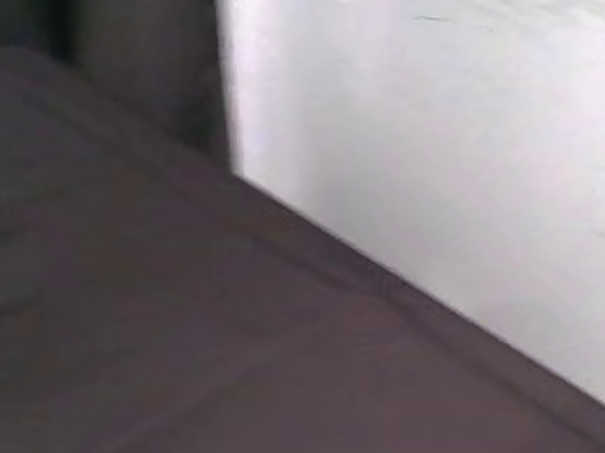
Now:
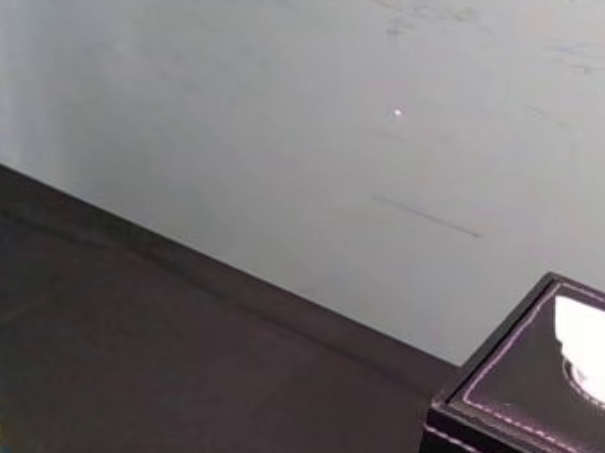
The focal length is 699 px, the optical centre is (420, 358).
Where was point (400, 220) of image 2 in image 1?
out of view
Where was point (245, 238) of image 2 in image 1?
[459, 252]
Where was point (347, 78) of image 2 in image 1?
[585, 113]
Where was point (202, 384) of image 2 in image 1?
[437, 447]
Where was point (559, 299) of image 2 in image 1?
out of view
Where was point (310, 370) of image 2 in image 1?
[536, 442]
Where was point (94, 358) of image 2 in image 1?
[343, 408]
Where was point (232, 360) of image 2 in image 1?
[464, 422]
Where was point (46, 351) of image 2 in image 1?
[304, 396]
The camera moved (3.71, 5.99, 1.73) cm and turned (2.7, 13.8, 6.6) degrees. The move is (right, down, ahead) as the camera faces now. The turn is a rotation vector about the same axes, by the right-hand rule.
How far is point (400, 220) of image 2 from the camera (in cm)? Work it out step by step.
Match in image 1: out of view, so can't triangulate
Depth by eye ≈ 69.6 cm
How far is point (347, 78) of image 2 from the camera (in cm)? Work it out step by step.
Match in image 1: (585, 113)
Lens distortion: small
Without the rotation = (585, 113) rotated by (-2.7, -13.8, -6.6) degrees = (387, 147)
Disparity in y = 147 − 78 = 69 px
Pixels from centre = 147 − 358 = -211 px
Depth = (focal length × move down − pixels from centre × move ahead) / disparity = (699 × 5.99 − (-211) × 1.73) / 69 = (4187.01 − (-365.03)) / 69 = 4552.04 / 69 = 66.0 cm
